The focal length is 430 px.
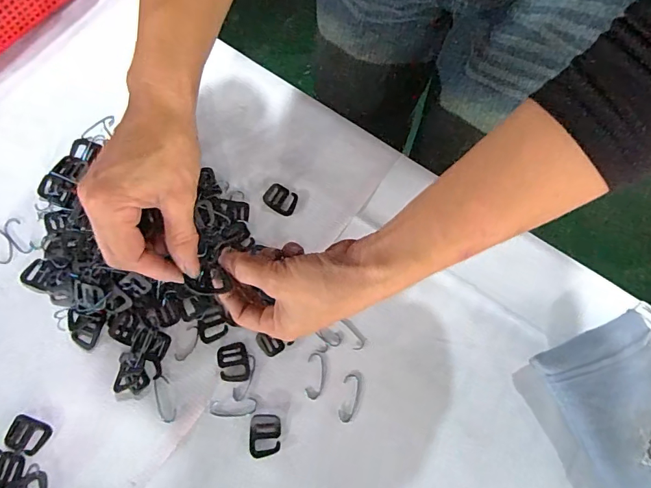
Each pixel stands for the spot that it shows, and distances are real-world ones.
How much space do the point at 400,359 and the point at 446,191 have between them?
7.14 inches

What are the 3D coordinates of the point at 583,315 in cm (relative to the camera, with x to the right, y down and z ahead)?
(24.0, 6.6, 40.0)

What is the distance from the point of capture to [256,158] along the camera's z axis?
0.444 metres

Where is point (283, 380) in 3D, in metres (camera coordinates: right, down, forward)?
(-0.037, 0.118, 0.372)

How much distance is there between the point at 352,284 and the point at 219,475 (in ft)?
0.683

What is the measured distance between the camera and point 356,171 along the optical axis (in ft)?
1.443

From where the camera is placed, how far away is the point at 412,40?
0.499 meters

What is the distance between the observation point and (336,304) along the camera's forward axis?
0.270 m

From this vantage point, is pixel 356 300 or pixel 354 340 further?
pixel 354 340

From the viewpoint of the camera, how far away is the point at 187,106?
0.267 meters

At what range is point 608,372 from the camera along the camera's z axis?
1.139 ft

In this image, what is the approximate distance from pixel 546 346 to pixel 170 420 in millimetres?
333

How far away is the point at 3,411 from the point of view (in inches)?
13.90

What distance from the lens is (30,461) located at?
0.342 metres

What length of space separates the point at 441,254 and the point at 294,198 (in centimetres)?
20.8

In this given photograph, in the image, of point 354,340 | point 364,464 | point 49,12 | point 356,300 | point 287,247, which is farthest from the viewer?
point 49,12

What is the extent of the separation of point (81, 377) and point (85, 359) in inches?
0.60

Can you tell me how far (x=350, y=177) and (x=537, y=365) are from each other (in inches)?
9.48

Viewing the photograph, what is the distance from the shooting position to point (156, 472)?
34.4 cm

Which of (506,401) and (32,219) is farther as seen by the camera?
(32,219)

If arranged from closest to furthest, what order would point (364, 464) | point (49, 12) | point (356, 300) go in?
point (356, 300) → point (364, 464) → point (49, 12)

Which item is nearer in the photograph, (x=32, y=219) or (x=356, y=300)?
(x=356, y=300)

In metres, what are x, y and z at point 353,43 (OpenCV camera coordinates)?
(0.032, -0.234, 0.500)
